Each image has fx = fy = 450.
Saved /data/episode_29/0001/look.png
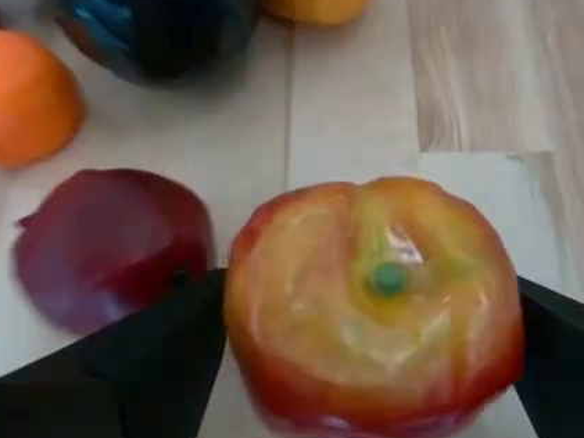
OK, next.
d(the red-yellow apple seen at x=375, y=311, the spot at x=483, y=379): 2 cm
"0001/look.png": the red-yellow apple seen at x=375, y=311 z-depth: 7 cm
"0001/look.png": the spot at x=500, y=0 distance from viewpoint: 17 cm
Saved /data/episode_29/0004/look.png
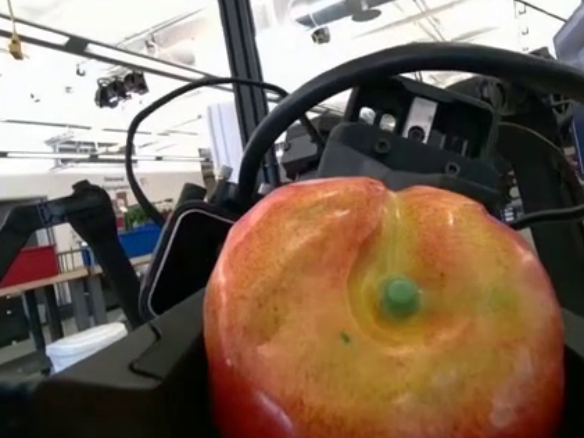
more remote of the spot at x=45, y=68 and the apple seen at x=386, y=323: the spot at x=45, y=68
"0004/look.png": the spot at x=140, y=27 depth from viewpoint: 399 cm
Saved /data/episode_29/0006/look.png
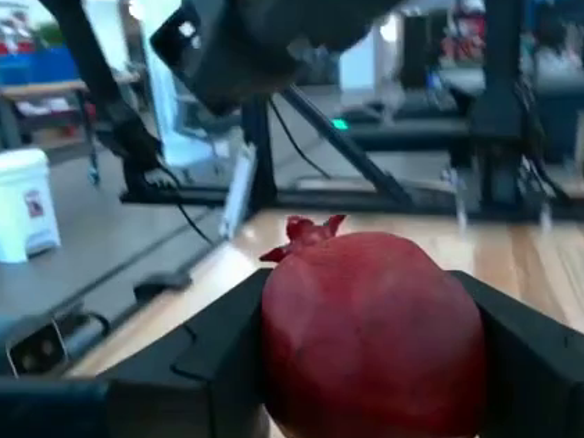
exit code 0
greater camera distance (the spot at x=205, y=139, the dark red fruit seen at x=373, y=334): the spot at x=205, y=139
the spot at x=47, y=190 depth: 288 cm
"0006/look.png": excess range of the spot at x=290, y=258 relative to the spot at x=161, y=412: 5 cm
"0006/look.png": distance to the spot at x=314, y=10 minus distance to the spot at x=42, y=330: -20 cm
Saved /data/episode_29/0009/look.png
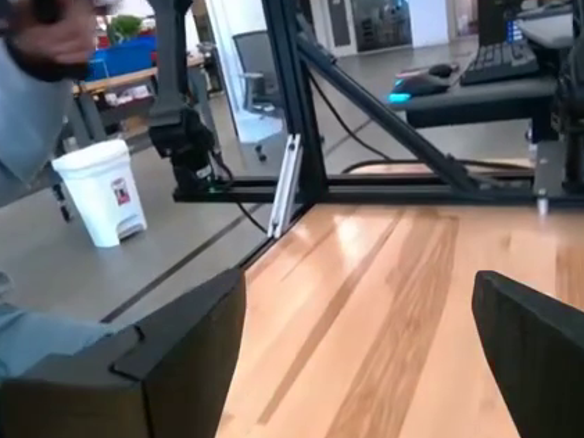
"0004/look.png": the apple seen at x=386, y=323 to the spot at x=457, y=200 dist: 3 cm
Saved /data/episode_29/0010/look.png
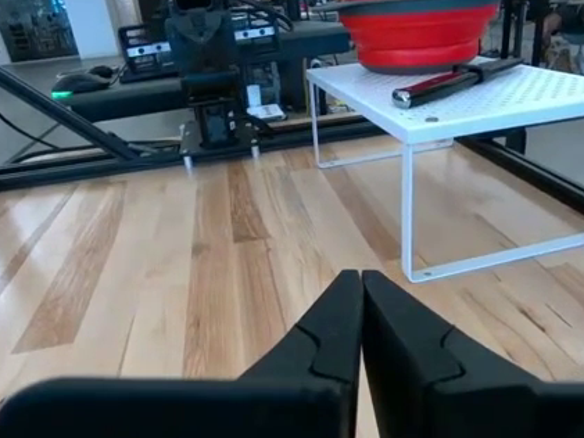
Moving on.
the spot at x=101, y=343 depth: 36 cm
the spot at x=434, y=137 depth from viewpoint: 31 cm
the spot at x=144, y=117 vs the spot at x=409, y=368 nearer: the spot at x=409, y=368
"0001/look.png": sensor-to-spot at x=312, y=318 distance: 7 cm
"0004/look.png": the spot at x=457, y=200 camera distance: 8 cm
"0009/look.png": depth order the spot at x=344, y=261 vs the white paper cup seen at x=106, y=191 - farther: the white paper cup seen at x=106, y=191
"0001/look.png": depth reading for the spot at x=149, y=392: 7 cm
